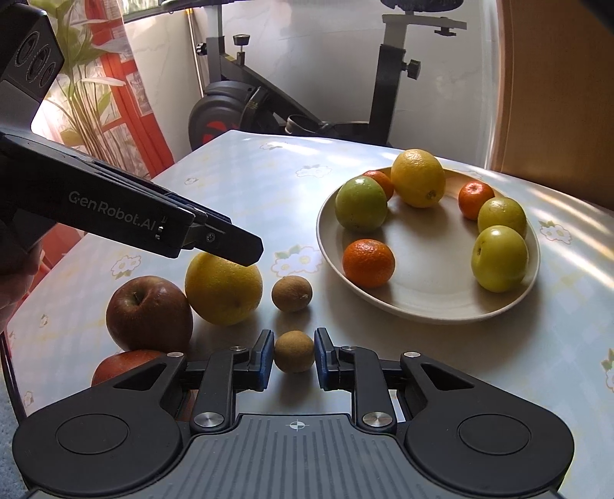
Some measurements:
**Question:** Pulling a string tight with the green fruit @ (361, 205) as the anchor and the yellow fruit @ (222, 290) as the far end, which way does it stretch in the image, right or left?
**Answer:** Left.

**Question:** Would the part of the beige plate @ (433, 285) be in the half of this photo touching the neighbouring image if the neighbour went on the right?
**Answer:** Yes.

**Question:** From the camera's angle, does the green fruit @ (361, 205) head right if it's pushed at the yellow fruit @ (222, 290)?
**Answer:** No.

